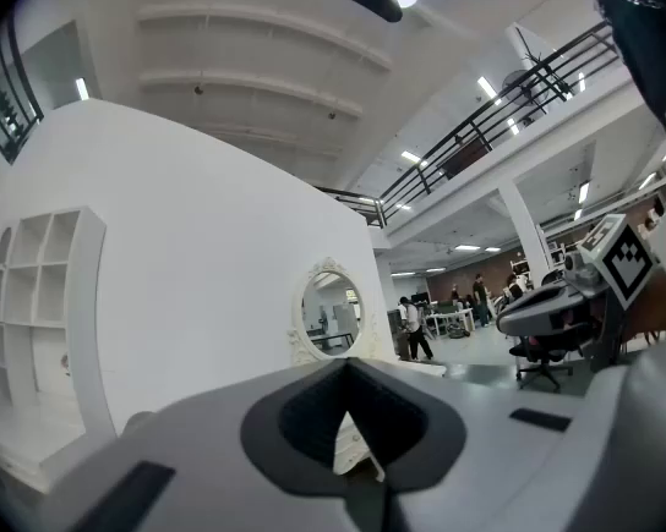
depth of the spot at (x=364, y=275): 143 cm
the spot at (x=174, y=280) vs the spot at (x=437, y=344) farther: the spot at (x=437, y=344)
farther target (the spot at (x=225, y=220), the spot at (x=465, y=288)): the spot at (x=465, y=288)
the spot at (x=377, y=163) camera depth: 540 cm
